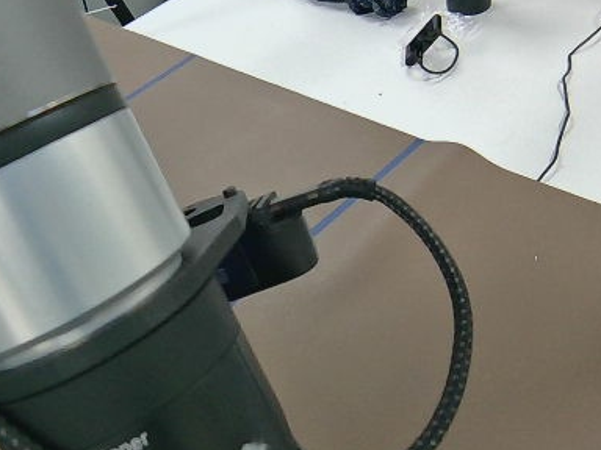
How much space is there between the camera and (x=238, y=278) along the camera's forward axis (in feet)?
0.784

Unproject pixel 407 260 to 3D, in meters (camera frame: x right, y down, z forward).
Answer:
(0.102, 0.034, 0.706)

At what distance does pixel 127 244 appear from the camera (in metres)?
0.181

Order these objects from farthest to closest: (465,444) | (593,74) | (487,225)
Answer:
(593,74) → (487,225) → (465,444)

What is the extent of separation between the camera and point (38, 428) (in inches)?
7.11

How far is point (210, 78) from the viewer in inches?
40.14

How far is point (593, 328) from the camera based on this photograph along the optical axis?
2.026 ft

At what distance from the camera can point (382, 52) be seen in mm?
1210

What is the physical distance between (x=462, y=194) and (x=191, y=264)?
1.988 ft

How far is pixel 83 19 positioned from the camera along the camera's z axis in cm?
19.5

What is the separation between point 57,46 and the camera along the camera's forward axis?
18.1 centimetres

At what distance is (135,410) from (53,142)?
0.071 meters

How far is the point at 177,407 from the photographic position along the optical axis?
0.187 metres

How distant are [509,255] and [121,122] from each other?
0.561 m

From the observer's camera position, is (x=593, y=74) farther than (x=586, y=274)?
Yes

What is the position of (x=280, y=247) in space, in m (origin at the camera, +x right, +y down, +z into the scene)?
(-0.006, 0.007, 0.236)

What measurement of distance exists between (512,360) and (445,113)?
0.528 metres

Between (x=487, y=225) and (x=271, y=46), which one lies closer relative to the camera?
(x=487, y=225)

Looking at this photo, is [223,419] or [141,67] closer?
[223,419]

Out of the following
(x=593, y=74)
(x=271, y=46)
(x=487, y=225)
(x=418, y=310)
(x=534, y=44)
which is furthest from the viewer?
(x=271, y=46)

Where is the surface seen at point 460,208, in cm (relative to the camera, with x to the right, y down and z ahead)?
(16.1, -1.6, 74.8)

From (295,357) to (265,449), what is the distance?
44.5cm

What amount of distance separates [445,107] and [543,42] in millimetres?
211
